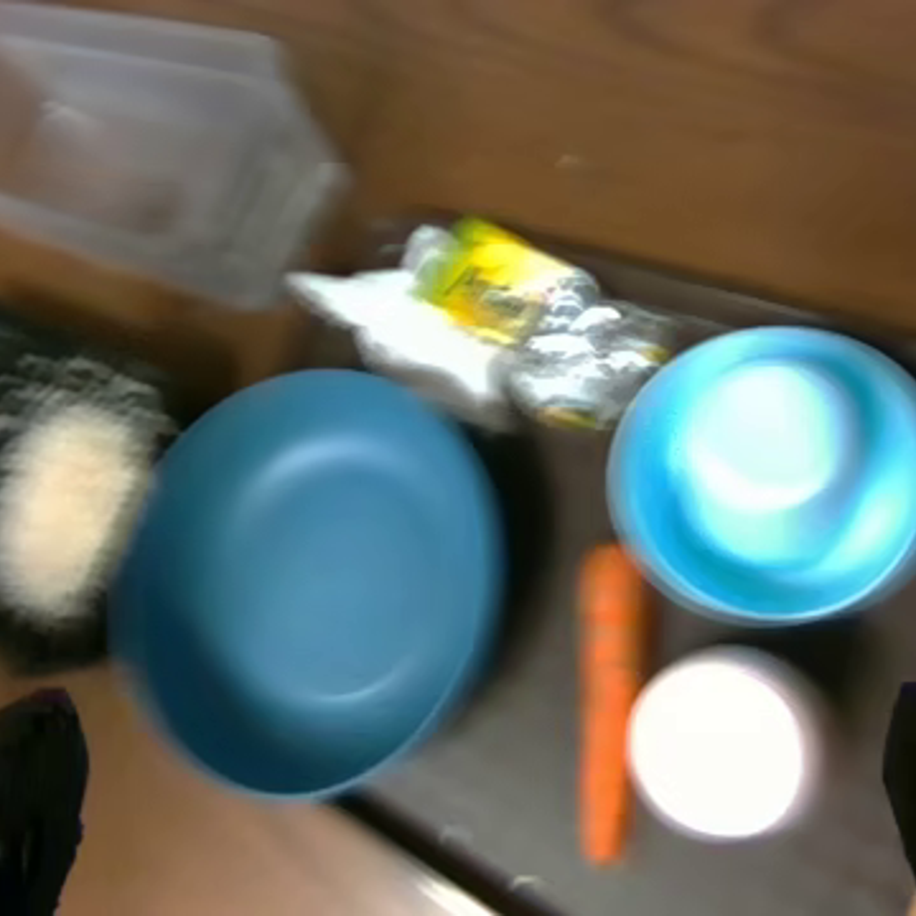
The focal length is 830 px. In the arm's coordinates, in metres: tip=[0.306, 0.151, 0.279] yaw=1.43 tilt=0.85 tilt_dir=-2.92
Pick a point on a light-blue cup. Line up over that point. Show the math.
Light-blue cup: at (782, 459)
Spot straight below the gripper: (700, 759)
Error right in the picture ≈ 0.038 m
Error up in the picture ≈ 0.098 m
Picture right, in the arm's axes = (cos(yaw), sin(yaw)) = (cos(1.43), sin(1.43)) = (0.140, 0.990)
Picture up, in the arm's axes = (-sin(yaw), cos(yaw)) = (-0.990, 0.140)
Move = error right × picture right + error up × picture up = 0.038 × (0.140, 0.990) + 0.098 × (-0.990, 0.140) = (-0.092, 0.051) m
New position = tip + move = (0.306, 0.151) + (-0.092, 0.051) = (0.214, 0.202) m
Distance to move = √((-0.092)² + 0.051²) = 0.105 m
Lined up before moving (within 0.02 m)? 0.105 ≥ 0.02, so no
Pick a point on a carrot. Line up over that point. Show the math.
Carrot: at (611, 583)
Spot straight below the gripper: (700, 759)
Error right in the picture ≈ -0.037 m
Error up in the picture ≈ 0.071 m
Picture right, in the arm's axes = (cos(yaw), sin(yaw)) = (cos(1.43), sin(1.43)) = (0.140, 0.990)
Picture up, in the arm's axes = (-sin(yaw), cos(yaw)) = (-0.990, 0.140)
Move = error right × picture right + error up × picture up = -0.037 × (0.140, 0.990) + 0.071 × (-0.990, 0.140) = (-0.075, -0.027) m
New position = tip + move = (0.306, 0.151) + (-0.075, -0.027) = (0.231, 0.124) m
Distance to move = √((-0.075)² + (-0.027)²) = 0.080 m
Lined up before moving (within 0.02 m)? 0.080 ≥ 0.02, so no
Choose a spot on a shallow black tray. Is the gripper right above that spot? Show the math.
Shallow black tray: at (469, 805)
Spot straight below the gripper: (700, 759)
Error right in the picture ≈ -0.114 m
Error up in the picture ≈ -0.020 m
Picture right, in the arm's axes = (cos(yaw), sin(yaw)) = (cos(1.43), sin(1.43)) = (0.140, 0.990)
Picture up, in the arm's axes = (-sin(yaw), cos(yaw)) = (-0.990, 0.140)
Move = error right × picture right + error up × picture up = -0.114 × (0.140, 0.990) + (-0.020) × (-0.990, 0.140) = (0.004, -0.116) m
New position = tip + move = (0.306, 0.151) + (0.004, -0.116) = (0.310, 0.035) m
Distance to move = √(0.004² + (-0.116)²) = 0.116 m
Lined up (within 0.02 m)? 0.116 ≥ 0.02, so no
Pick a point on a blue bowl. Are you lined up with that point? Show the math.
Blue bowl: at (306, 589)
Spot straight below the gripper: (700, 759)
Error right in the picture ≈ -0.203 m
Error up in the picture ≈ 0.083 m
Picture right, in the arm's axes = (cos(yaw), sin(yaw)) = (cos(1.43), sin(1.43)) = (0.140, 0.990)
Picture up, in the arm's axes = (-sin(yaw), cos(yaw)) = (-0.990, 0.140)
Move = error right × picture right + error up × picture up = -0.203 × (0.140, 0.990) + 0.083 × (-0.990, 0.140) = (-0.111, -0.189) m
New position = tip + move = (0.306, 0.151) + (-0.111, -0.189) = (0.195, -0.038) m
Distance to move = √((-0.111)² + (-0.189)²) = 0.219 m
Lined up (within 0.02 m)? 0.219 ≥ 0.02, so no
